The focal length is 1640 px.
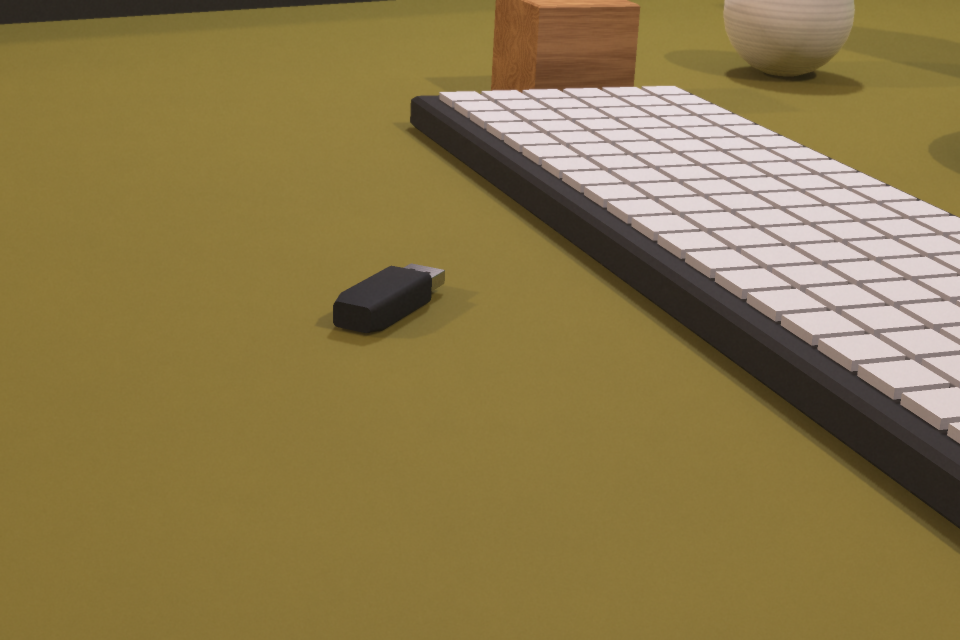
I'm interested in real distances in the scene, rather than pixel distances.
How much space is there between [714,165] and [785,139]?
0.059m

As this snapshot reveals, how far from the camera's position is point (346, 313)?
0.464 metres

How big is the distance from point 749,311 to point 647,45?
0.491 m

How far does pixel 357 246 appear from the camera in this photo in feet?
1.781

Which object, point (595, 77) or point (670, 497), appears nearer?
point (670, 497)

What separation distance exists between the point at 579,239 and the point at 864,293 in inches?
4.40

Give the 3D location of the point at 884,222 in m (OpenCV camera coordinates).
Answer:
(0.133, -0.032, 0.540)

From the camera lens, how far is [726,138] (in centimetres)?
64.3

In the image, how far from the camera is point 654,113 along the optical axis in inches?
26.73

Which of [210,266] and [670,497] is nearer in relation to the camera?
[670,497]

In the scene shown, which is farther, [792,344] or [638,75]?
[638,75]

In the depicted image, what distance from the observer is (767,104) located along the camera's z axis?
790 millimetres

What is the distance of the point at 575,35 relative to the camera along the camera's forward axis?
73.3 centimetres

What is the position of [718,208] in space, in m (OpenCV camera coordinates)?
(0.079, -0.037, 0.546)

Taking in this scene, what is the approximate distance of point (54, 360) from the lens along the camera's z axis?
435mm

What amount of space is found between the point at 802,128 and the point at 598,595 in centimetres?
45.4

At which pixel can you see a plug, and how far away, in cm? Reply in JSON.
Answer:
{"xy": [386, 297], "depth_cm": 46.7}

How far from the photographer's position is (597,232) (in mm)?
534
